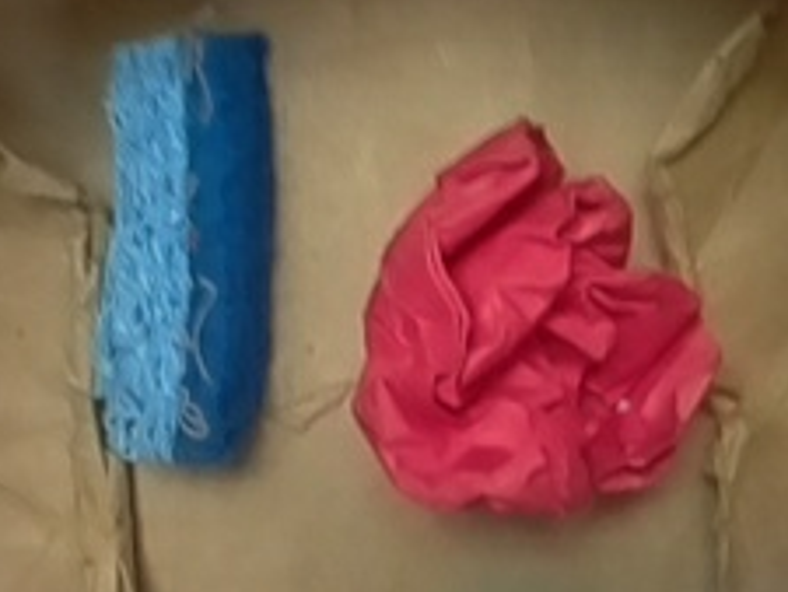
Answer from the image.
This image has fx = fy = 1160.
The red crumpled paper wad at (537, 331) — how wide is it in reality? Roughly is fine. Write numbers in words.
Five centimetres.
How far does the red crumpled paper wad at (537, 331) lie from the point of view of this shot? Roughly is fine. Write numbers in words.
Seventeen centimetres.
